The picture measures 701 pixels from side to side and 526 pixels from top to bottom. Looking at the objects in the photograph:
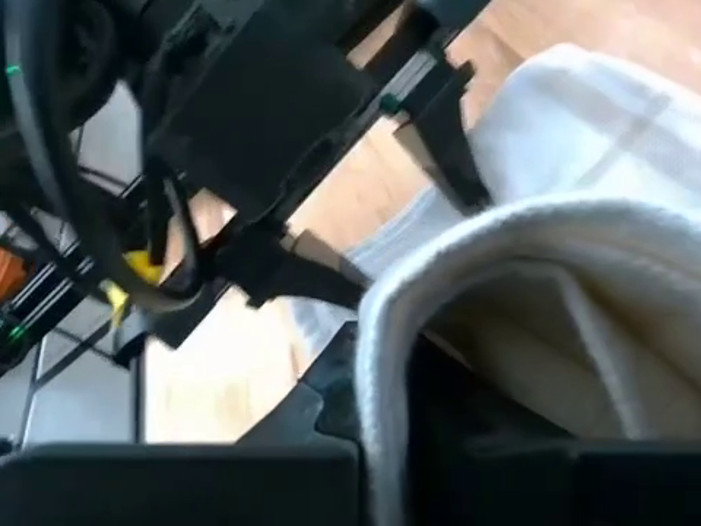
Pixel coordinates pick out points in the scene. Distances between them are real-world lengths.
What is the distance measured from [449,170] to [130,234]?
0.320 m

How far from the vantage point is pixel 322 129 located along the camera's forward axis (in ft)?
0.393

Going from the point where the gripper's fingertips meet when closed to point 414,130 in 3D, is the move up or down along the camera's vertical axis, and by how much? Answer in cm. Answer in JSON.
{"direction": "up", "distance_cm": 6.6}

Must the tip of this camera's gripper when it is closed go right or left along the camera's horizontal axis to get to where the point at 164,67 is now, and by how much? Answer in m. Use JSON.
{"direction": "left", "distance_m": 0.052}

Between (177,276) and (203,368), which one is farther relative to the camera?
(203,368)

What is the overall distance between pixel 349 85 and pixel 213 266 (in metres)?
0.085

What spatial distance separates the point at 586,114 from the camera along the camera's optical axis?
7.81 inches

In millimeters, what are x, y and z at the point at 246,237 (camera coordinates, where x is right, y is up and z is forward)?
(-37, 9, 167)

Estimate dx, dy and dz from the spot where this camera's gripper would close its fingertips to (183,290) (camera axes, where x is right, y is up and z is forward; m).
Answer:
(-0.065, 0.009, 0.053)

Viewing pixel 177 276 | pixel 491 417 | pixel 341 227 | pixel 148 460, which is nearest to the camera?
pixel 148 460

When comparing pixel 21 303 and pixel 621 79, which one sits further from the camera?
pixel 21 303

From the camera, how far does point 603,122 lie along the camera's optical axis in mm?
194

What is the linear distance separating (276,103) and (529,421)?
90 mm

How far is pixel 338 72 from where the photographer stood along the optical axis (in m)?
0.115

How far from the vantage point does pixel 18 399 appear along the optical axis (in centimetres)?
217.5

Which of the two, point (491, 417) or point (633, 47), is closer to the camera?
point (491, 417)

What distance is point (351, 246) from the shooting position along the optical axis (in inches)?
10.29

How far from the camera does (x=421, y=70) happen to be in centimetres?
15.9

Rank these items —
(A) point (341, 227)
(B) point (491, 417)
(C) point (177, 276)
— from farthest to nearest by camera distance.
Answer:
(A) point (341, 227) > (C) point (177, 276) > (B) point (491, 417)

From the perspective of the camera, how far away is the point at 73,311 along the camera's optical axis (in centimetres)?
45.0

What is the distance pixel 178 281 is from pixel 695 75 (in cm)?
21.2

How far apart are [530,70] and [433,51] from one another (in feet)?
0.256

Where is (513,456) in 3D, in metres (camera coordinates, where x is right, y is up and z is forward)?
(0.017, -0.020, 0.050)

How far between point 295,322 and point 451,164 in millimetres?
130

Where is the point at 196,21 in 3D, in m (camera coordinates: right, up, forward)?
(-0.036, 0.056, 0.107)

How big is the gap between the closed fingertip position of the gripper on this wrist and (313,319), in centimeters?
15.1

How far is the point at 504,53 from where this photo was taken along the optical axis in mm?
251
